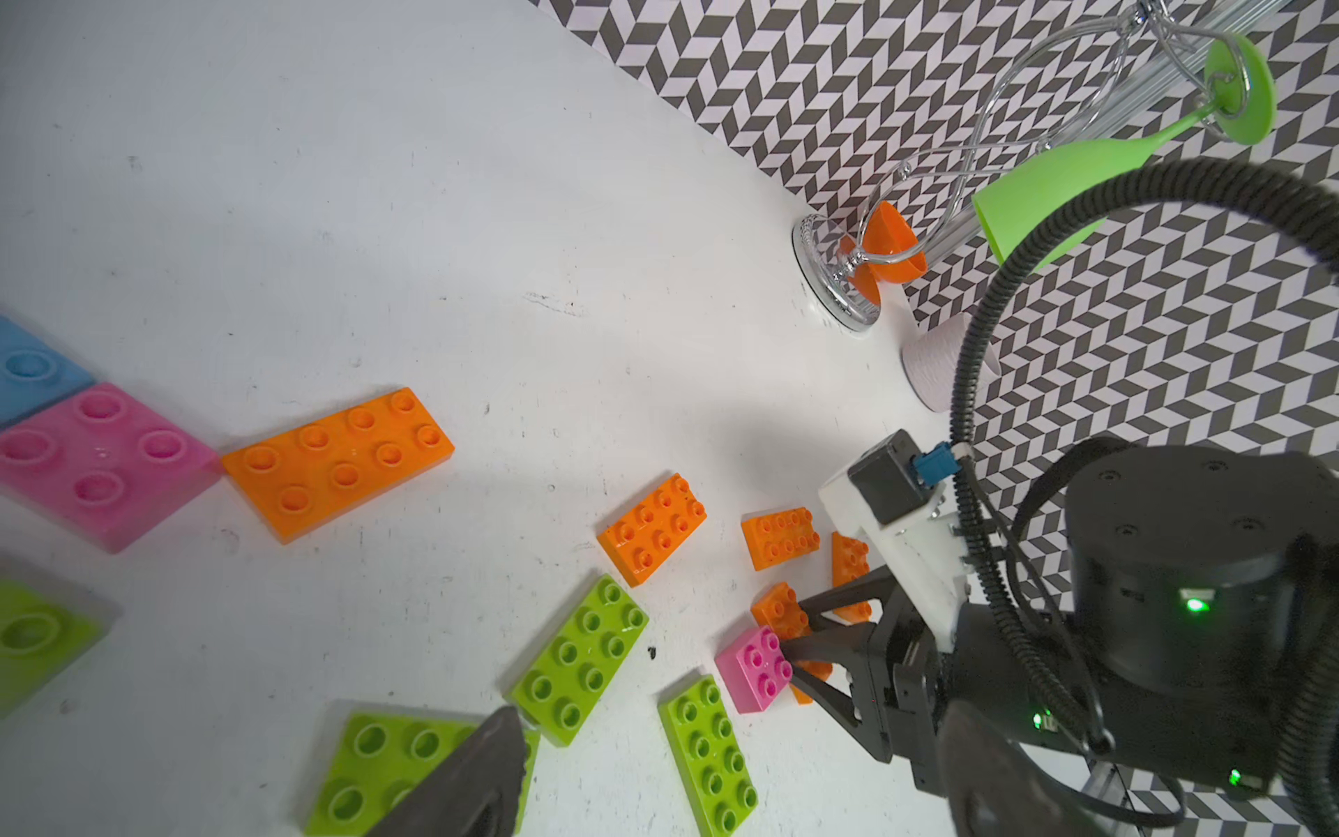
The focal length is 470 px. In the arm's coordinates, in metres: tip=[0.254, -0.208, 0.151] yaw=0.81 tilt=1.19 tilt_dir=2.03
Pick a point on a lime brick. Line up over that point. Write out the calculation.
Lime brick: at (404, 768)
Going straight down, the gripper lands at: (480, 743)
Offset right in the picture ≈ -0.026 m
Offset up in the picture ≈ -0.009 m
Picture right, in the arm's axes = (cos(yaw), sin(yaw)) = (cos(0.81), sin(0.81)) = (0.689, 0.724)
Picture up, in the arm's axes = (-sin(yaw), cos(yaw)) = (-0.724, 0.689)
Move = offset right · picture right + offset up · picture up = -0.026 · (0.689, 0.724) + (-0.009) · (-0.724, 0.689) = (-0.011, -0.025) m
New position = tip + move = (0.254, -0.208) + (-0.011, -0.025) = (0.243, -0.233) m
Length of the move = √((-0.011)² + (-0.025)²) = 0.027 m
Lined up before the move (within 0.02 m)? 0.027 ≥ 0.02, so no
